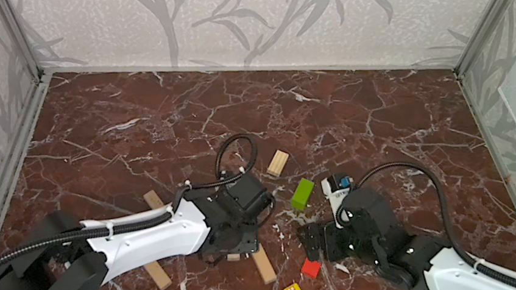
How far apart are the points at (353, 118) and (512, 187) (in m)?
0.400
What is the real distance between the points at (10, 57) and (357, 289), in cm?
99.5
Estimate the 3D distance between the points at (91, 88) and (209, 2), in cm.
39.6
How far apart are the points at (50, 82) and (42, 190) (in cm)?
34.2
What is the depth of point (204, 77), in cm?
123.0
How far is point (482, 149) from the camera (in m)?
1.083
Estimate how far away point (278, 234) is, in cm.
94.0
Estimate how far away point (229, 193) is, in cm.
70.3
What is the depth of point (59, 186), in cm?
101.4
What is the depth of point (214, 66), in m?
1.279
